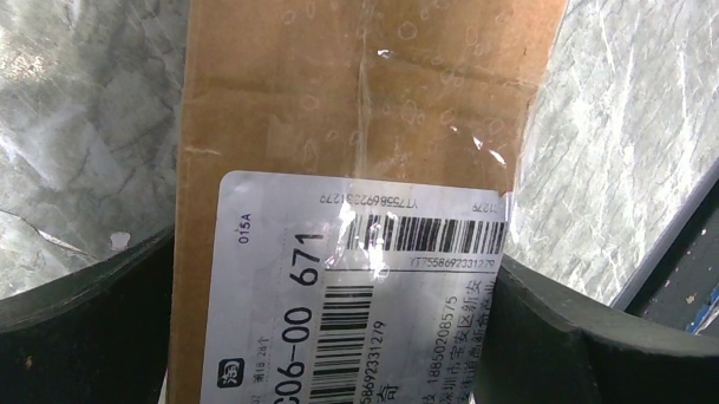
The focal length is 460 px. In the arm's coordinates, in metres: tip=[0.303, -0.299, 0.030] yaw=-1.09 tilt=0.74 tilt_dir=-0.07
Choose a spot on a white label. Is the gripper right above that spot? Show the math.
White label: at (353, 285)
Where the gripper would land: (321, 236)
Gap right in the picture: about -0.014 m (as if seen from straight overhead; perspective puts the point's pixel right of the landing spot)
Gap up in the picture: about 0.011 m (as if seen from straight overhead; perspective puts the point's pixel below the landing spot)
Picture right, in the arm's axes = (cos(yaw), sin(yaw)) = (cos(-1.09), sin(-1.09)) = (0.462, -0.887)
Picture up, in the arm's axes = (-sin(yaw), cos(yaw)) = (0.887, 0.462)
Move = gap right * picture right + gap up * picture up = -0.014 * (0.462, -0.887) + 0.011 * (0.887, 0.462) = (0.003, 0.018) m
New position = tip + move = (0.303, -0.299) + (0.003, 0.018) = (0.306, -0.281) m
Distance to move = sqrt(0.003^2 + 0.018^2) = 0.018 m
Lined up (within 0.02 m)? 0.018 < 0.02, so yes
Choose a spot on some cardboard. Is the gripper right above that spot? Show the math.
Cardboard: at (371, 33)
Where the gripper would land: (321, 236)
Gap right in the picture: about -0.011 m (as if seen from straight overhead; perspective puts the point's pixel right of the landing spot)
Gap up in the picture: about 0.060 m
Picture right, in the arm's axes = (cos(yaw), sin(yaw)) = (cos(-1.09), sin(-1.09)) = (0.462, -0.887)
Picture up, in the arm's axes = (-sin(yaw), cos(yaw)) = (0.887, 0.462)
Move = gap right * picture right + gap up * picture up = -0.011 * (0.462, -0.887) + 0.060 * (0.887, 0.462) = (0.048, 0.037) m
New position = tip + move = (0.303, -0.299) + (0.048, 0.037) = (0.351, -0.262) m
Distance to move = sqrt(0.048^2 + 0.037^2) = 0.061 m
Lined up (within 0.02 m)? 0.061 >= 0.02, so no
